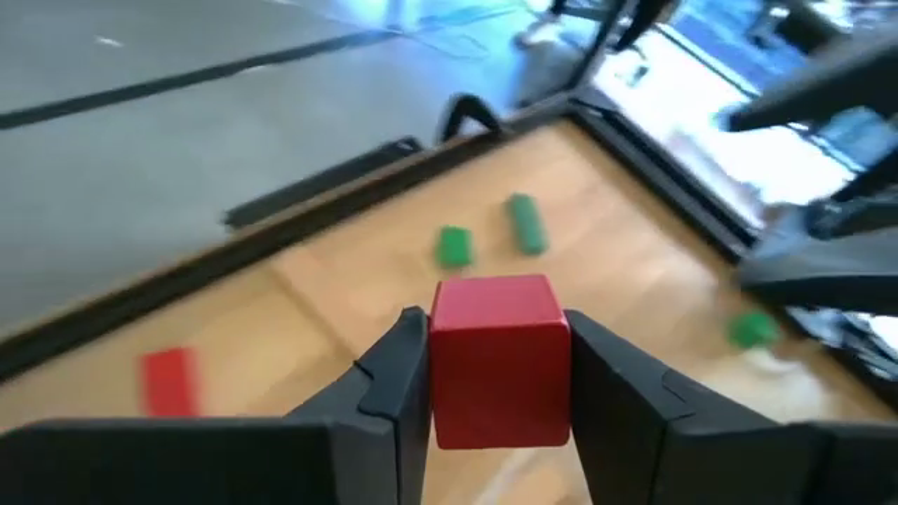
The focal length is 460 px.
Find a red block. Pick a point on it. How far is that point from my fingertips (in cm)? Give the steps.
Where the fingertips would meet: at (494, 337), depth ≈ 11.0 cm
Red block: at (500, 334), depth ≈ 9.0 cm
Ahead = object depth - fingertip depth = 9.0 - 11.0 = -2.0 cm
Right of the fingertips ≈ -0.1 cm
Down from the fingertips ≈ -0.4 cm
Straight-line distance = √(ahead² + right² + down²) = √((-2.0)² + (-0.1)² + (-0.4)²) = 2.0 cm
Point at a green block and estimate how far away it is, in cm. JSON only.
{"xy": [522, 205], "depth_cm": 50.4}
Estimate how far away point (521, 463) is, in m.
0.36
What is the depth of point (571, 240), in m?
0.52
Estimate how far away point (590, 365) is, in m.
0.08
